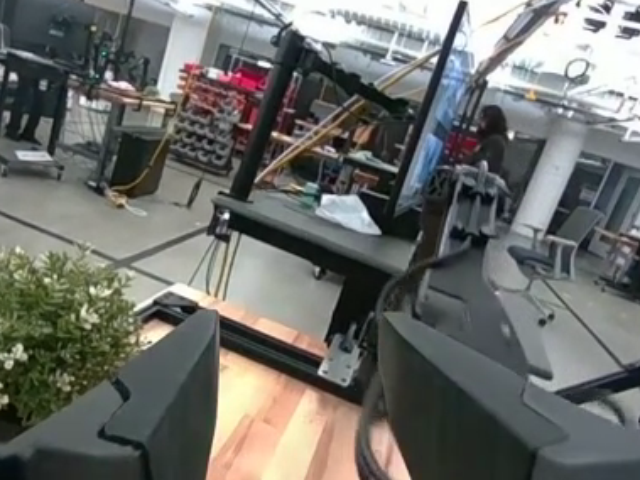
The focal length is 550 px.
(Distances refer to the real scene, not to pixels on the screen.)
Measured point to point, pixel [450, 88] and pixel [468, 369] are 109.8 cm apart.
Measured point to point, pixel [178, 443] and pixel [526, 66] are 502.2 cm apart.
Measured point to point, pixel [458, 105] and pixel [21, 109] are 365.2 cm apart.
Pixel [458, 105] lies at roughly 132.6 cm from the camera.
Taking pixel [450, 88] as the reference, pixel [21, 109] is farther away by 273.3 cm.
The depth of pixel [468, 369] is 8.1 cm.
